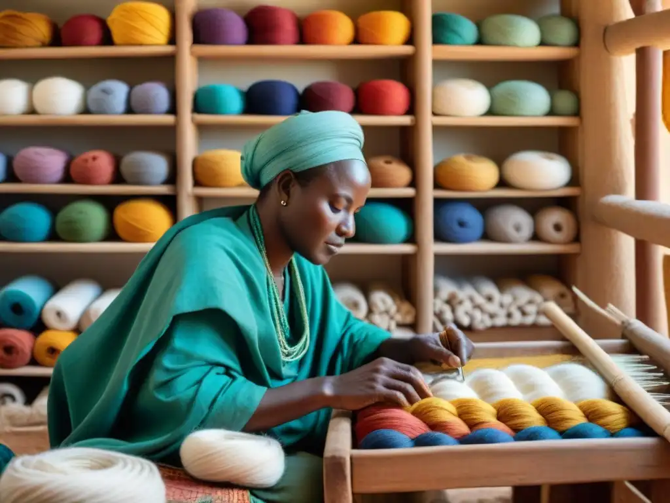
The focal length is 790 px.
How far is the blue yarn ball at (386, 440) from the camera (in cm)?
128.5
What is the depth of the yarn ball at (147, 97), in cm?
330.1
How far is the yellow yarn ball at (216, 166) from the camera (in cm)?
329.1
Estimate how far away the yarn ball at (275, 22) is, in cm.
328.3
